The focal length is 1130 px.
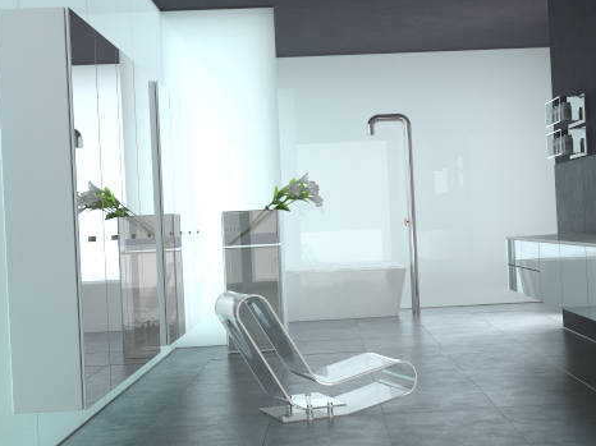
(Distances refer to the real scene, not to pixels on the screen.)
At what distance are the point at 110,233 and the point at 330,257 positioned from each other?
9526 millimetres

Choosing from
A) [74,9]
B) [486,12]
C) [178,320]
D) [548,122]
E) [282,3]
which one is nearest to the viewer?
[74,9]

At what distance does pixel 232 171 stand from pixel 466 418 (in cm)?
607

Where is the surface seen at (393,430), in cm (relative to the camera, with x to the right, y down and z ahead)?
(60, 130, 710)

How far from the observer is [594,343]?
36.2 ft

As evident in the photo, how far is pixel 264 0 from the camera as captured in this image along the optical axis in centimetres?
1249

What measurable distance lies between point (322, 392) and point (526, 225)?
8439 mm

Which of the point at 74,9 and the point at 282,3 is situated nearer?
the point at 74,9

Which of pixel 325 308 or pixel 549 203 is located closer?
pixel 325 308

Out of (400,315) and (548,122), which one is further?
(400,315)

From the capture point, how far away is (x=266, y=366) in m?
7.55

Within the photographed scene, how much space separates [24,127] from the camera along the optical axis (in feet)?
20.9

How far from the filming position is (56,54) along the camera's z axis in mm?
6355

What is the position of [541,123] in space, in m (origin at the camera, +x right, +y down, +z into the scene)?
(3.61, -1.48, 16.55)

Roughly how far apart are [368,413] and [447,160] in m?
9.25

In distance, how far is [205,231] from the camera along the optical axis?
1283cm

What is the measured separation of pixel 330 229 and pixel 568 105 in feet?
19.9

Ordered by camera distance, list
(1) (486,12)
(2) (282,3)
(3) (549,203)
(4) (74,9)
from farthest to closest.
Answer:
(3) (549,203)
(1) (486,12)
(2) (282,3)
(4) (74,9)

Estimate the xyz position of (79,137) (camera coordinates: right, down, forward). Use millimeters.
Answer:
(-1214, -481, 6491)

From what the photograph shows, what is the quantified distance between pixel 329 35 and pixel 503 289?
4634 millimetres

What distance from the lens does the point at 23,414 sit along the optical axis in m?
6.57

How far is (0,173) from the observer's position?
6.34m

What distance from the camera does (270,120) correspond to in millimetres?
12812
